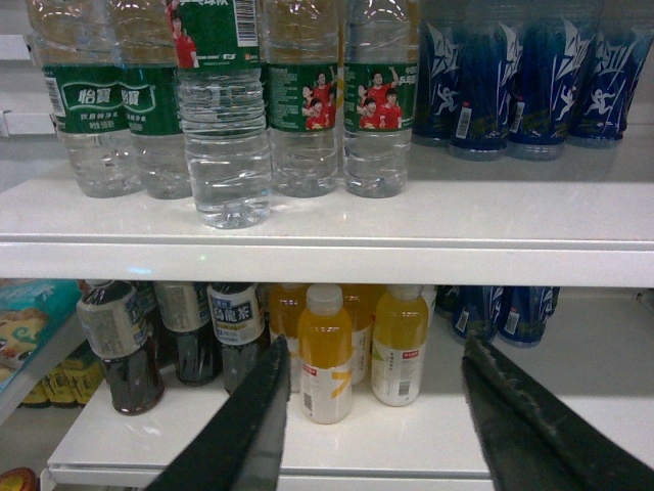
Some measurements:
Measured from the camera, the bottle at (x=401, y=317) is 476 mm away.
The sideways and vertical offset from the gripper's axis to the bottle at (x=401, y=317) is 64 mm right and 230 mm down.
